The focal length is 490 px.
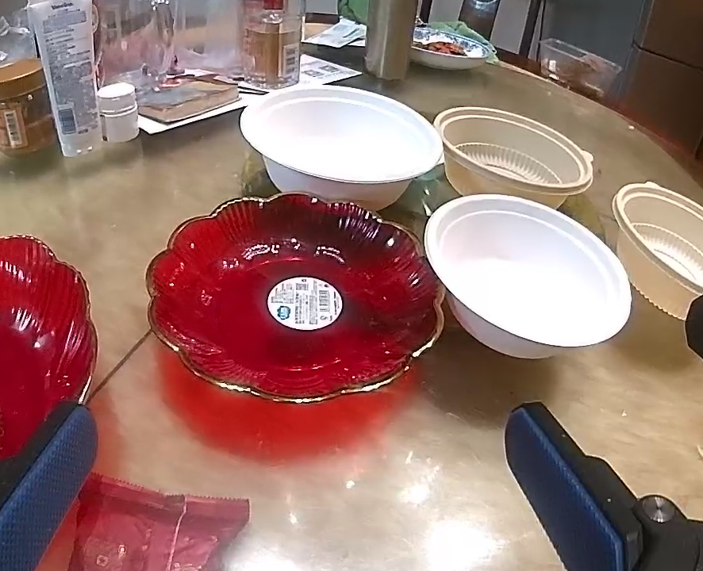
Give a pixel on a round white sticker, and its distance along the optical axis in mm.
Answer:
[295,296], 284 mm

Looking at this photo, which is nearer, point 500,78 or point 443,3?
point 500,78

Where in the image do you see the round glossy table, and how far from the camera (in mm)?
(386,557), 212 mm

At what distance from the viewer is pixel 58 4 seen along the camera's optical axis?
0.299 metres

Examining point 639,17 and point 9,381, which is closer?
point 9,381

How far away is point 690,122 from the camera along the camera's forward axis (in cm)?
150.1

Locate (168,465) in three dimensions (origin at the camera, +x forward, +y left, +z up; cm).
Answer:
(23.0, 9.3, -9.5)

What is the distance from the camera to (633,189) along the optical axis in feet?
1.173

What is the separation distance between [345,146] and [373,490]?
11.03 inches

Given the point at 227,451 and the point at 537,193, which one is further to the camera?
the point at 537,193

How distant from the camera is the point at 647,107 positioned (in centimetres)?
139.5

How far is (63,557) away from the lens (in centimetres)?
17.9

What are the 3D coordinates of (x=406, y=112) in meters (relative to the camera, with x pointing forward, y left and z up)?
(0.385, -0.047, 0.142)

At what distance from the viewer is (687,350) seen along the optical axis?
338 millimetres

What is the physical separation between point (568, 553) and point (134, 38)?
1.785 feet

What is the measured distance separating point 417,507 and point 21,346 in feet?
0.745

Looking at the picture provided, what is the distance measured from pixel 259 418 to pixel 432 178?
0.259m

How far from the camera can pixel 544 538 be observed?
22.4 cm

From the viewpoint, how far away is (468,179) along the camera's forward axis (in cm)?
36.2
